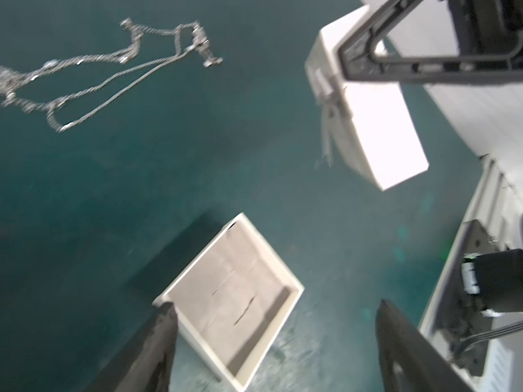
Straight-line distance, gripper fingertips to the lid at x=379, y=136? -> My estimate: 3.3 inches.
